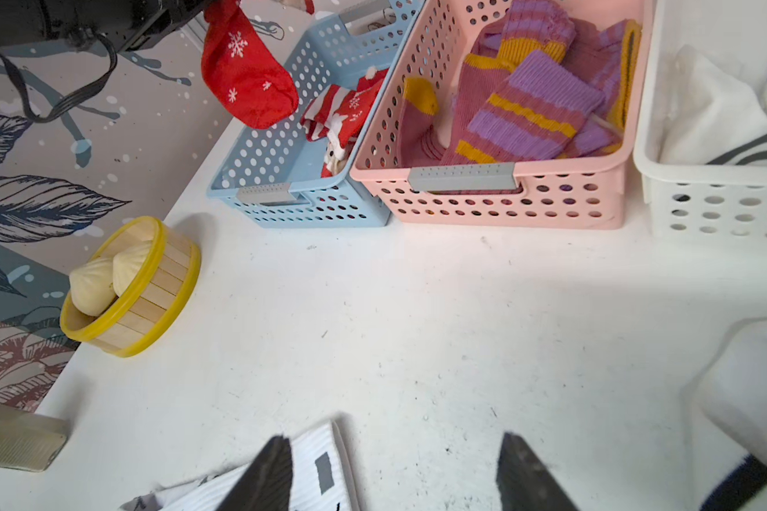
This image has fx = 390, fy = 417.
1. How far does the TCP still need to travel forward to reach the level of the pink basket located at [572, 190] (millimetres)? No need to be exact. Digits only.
182
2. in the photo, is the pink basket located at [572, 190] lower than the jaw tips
no
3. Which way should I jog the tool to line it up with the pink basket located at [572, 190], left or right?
right
